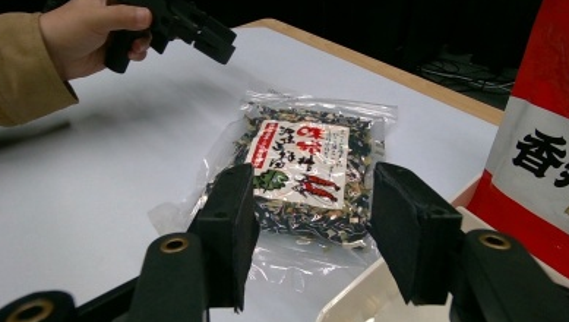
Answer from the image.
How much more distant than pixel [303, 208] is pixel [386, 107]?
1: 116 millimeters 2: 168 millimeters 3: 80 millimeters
1
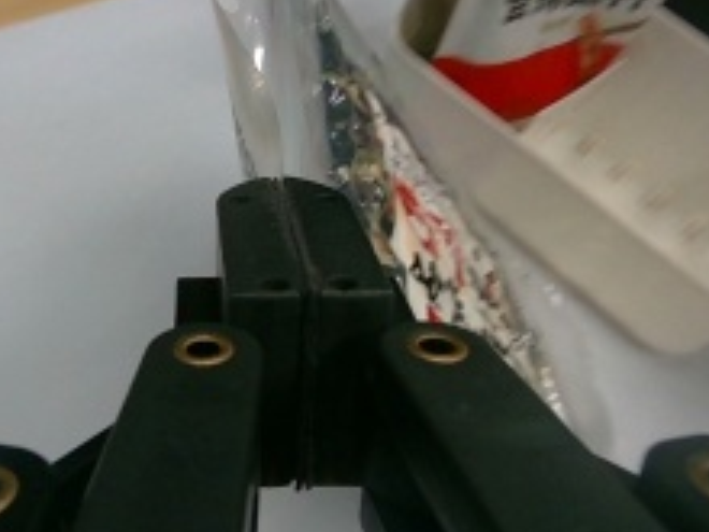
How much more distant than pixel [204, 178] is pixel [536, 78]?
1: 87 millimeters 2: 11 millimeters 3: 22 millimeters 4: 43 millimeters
1
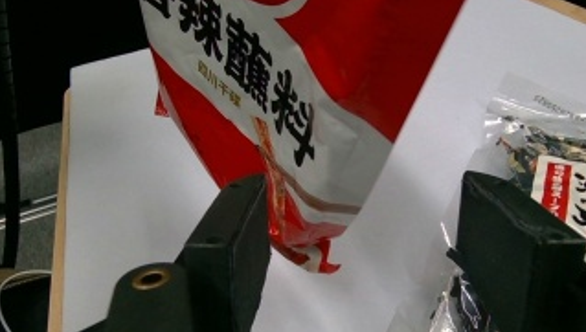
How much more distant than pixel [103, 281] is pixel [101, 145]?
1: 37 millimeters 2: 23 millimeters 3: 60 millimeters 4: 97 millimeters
4
